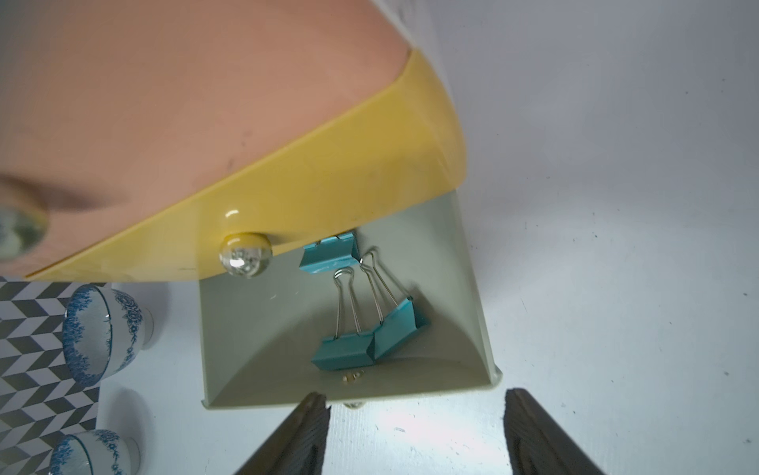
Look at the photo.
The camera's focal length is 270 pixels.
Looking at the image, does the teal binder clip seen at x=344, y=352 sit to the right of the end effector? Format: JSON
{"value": false}

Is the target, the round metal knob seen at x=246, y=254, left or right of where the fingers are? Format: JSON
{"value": "left"}

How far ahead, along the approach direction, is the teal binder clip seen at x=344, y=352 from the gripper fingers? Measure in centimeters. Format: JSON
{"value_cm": 9.2}

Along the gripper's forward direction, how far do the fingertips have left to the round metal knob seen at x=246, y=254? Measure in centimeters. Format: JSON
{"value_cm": 3.8}

